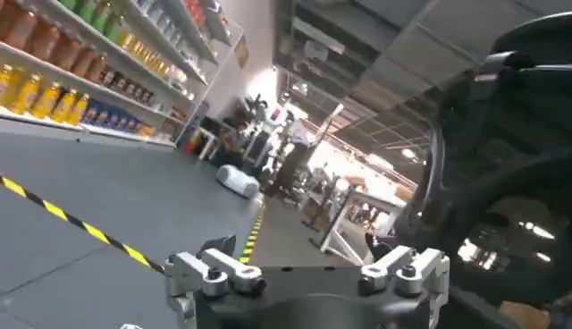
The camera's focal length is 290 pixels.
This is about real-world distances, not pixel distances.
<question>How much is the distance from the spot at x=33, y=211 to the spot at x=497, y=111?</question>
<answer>152.1cm</answer>
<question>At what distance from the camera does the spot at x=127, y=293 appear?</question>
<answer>94.3cm</answer>
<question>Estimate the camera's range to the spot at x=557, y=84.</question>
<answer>59.9cm</answer>
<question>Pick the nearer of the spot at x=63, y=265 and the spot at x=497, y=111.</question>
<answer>The spot at x=497, y=111</answer>
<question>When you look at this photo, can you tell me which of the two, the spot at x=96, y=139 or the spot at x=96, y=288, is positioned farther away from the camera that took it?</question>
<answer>The spot at x=96, y=139</answer>
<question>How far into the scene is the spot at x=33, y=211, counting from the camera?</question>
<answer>107.7cm</answer>
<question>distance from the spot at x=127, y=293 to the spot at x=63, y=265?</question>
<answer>21.1cm</answer>
